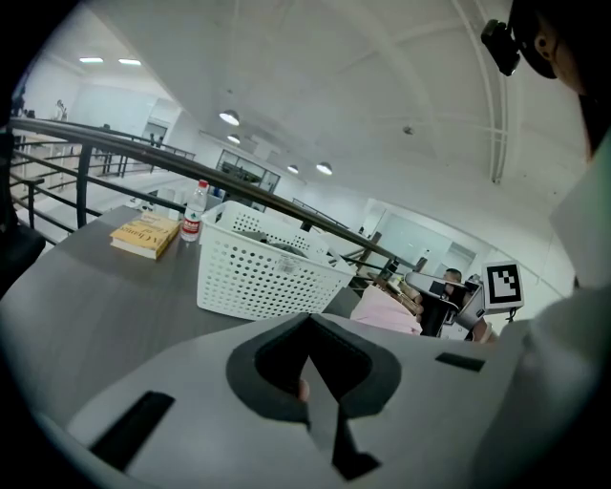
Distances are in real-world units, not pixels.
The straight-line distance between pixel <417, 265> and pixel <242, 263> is 3.52 metres.
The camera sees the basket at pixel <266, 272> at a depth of 0.27 metres.
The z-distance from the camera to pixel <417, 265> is 2.67 metres.
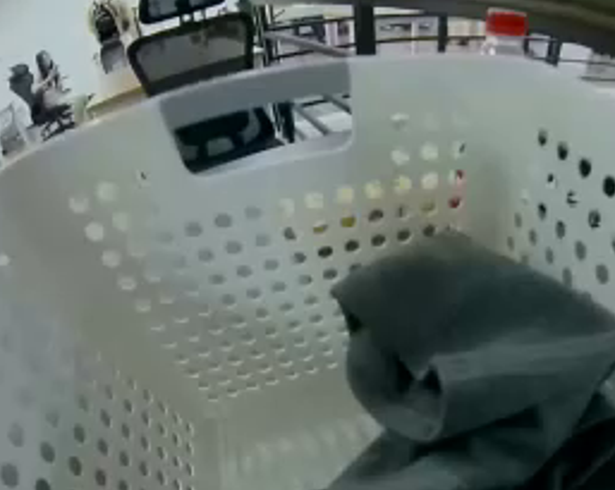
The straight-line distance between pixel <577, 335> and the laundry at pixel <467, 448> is 0.06 metres.
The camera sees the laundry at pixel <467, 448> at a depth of 0.09 metres.
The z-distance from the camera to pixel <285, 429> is 0.25 metres.
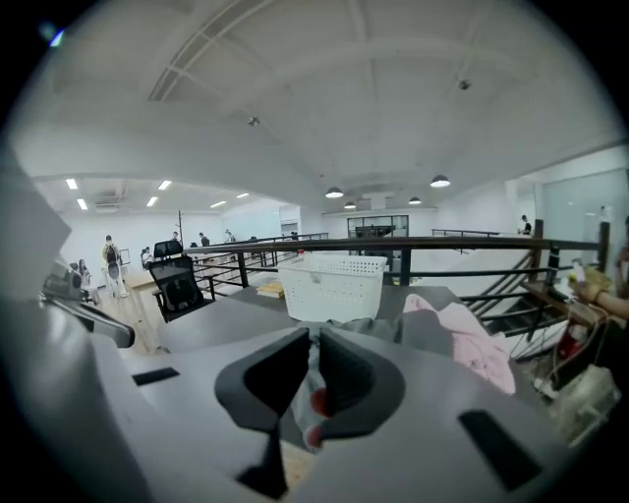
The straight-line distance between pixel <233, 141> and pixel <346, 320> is 3.44 metres.
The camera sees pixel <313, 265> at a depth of 0.71 metres.
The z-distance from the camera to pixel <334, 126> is 2.73 metres.
